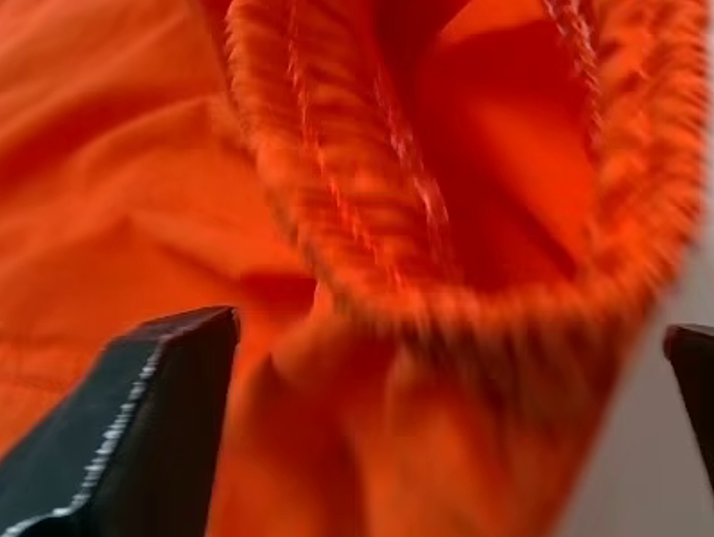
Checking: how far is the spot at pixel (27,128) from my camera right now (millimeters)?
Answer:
245
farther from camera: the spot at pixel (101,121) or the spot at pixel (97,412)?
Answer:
spot at pixel (101,121)
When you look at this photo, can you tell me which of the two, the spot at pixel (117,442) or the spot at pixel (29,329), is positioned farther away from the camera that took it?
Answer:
spot at pixel (29,329)
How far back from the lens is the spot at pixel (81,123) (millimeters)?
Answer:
245
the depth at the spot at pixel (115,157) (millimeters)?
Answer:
234
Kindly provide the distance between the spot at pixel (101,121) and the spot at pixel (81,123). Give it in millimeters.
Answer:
7
